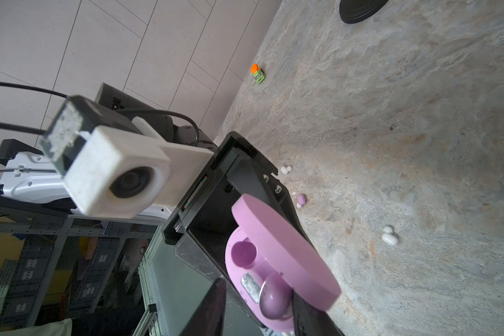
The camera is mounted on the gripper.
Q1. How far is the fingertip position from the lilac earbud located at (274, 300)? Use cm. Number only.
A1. 1.1

